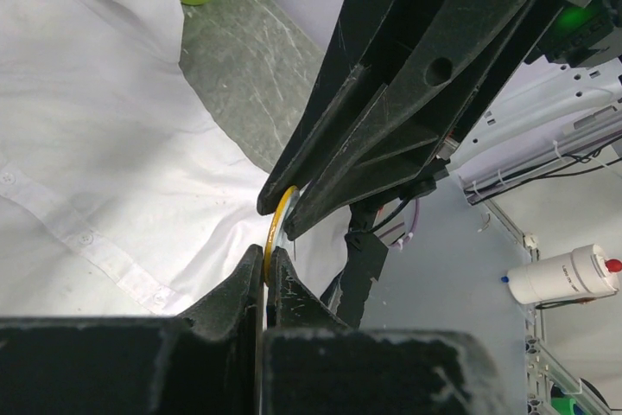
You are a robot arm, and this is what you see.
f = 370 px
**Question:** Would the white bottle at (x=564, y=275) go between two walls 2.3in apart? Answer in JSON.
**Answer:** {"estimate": false}

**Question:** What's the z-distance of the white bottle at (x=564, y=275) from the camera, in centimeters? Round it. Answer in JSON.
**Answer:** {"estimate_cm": 68}

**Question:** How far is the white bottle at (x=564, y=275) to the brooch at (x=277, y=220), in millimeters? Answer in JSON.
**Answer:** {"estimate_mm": 756}

